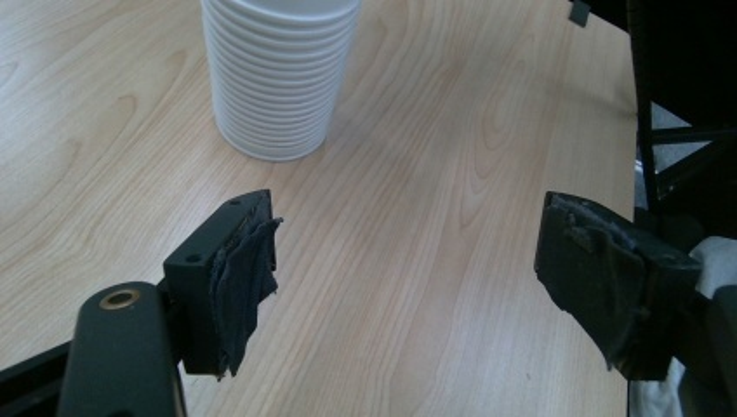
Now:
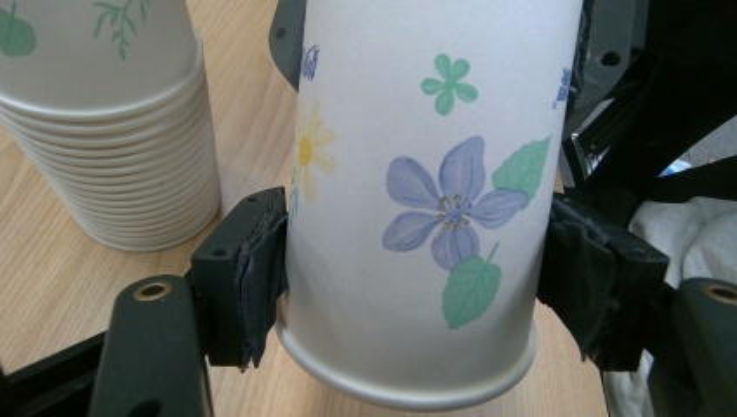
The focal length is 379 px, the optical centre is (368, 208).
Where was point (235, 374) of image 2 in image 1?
[316, 273]
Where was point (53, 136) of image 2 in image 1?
[245, 43]
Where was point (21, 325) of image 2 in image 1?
[168, 191]
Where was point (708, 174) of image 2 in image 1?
out of view
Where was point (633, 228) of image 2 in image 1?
[693, 255]
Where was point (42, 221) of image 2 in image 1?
[190, 117]
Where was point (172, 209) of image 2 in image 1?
[297, 128]
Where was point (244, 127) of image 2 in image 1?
[354, 79]
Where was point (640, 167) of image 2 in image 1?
[717, 205]
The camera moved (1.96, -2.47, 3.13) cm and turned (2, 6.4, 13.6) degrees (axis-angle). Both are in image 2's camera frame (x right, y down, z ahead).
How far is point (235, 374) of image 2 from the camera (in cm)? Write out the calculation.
In image 1: (316, 273)
Lens distortion: small
Without the rotation = (316, 273) rotated by (-2, -6.4, -13.6) degrees = (291, 304)
Shift in y = 304 - 374 = -70 px
Pixels from centre = 304 - 208 = 96 px
Depth = (focal length * move down - pixels from centre * move ahead) / shift = (379 * (-2.47) - 96 * 3.13) / (-70) = (-936.13 - 300.48) / (-70) = -1236.61 / (-70) = 17.7 cm
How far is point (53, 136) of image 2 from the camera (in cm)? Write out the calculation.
In image 1: (245, 43)
Lens distortion: small
Without the rotation = (245, 43) rotated by (-2, -6.4, -13.6) degrees = (163, 90)
Shift in x = 163 - 53 = 110 px
Pixels from centre = 163 - 368 = -205 px
Depth = (focal length * move right - pixels from centre * move ahead) / shift = (379 * 1.96 - (-205) * 3.13) / 110 = (742.84 - (-641.65)) / 110 = 1384.49 / 110 = 12.6 cm
